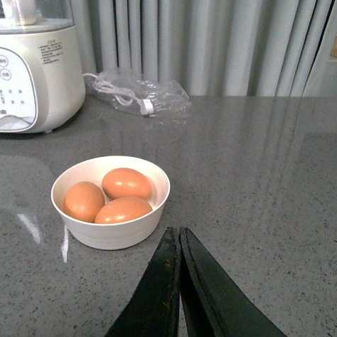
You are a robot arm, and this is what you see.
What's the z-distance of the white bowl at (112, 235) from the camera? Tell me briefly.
That's 245 millimeters.
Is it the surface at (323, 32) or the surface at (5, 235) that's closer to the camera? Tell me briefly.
The surface at (5, 235) is closer.
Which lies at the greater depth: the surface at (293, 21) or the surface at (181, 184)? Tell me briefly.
The surface at (293, 21) is deeper.
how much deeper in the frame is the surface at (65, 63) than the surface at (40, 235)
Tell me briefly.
About 174 millimeters.
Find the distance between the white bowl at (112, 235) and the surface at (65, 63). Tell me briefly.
Looks like 332 millimeters.
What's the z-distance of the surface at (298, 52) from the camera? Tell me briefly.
657 millimeters from the camera.
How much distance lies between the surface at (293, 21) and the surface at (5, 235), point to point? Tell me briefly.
Estimated: 672 millimeters.
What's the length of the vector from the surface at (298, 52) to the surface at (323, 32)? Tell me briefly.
I'd say 59 millimeters.
